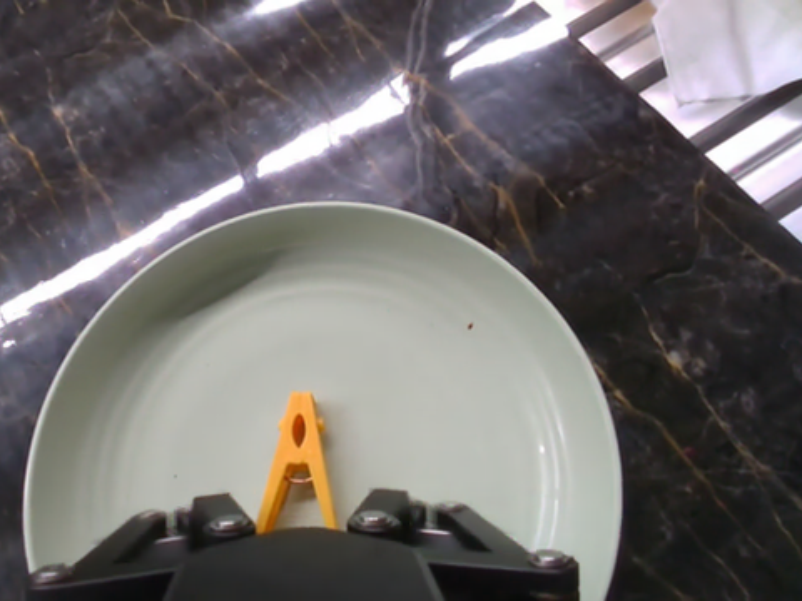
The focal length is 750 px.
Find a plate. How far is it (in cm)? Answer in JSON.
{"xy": [336, 299], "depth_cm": 30.0}
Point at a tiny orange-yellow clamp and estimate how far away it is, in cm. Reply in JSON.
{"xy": [299, 449], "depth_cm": 26.8}
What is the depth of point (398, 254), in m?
0.293
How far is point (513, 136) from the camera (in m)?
0.329
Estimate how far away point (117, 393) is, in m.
0.290
